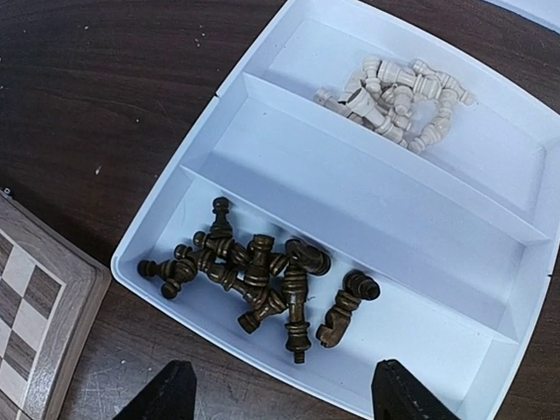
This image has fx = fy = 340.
Along the tool axis, the white tray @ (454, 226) sits beyond the tool tip by 138 mm.
Distance from the claw tips to the checkered board @ (10, 297) is estimated at 238 mm.
From the lens, the dark pawn @ (316, 261) is about 203 mm away.
I need to move sideways to line up with the white tray, and the move is 129 mm right.
